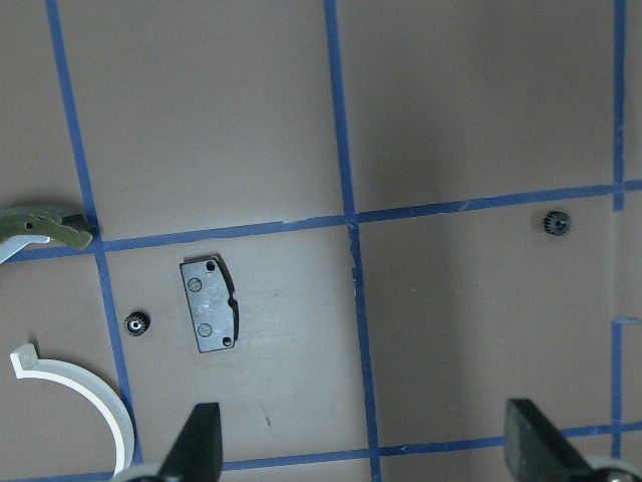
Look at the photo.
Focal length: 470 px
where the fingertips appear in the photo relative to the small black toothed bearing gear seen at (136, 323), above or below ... below
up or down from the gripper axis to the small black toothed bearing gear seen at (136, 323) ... down
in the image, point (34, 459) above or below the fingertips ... below
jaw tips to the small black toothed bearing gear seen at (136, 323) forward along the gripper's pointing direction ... 28.2 centimeters
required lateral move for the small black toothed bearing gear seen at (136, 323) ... left
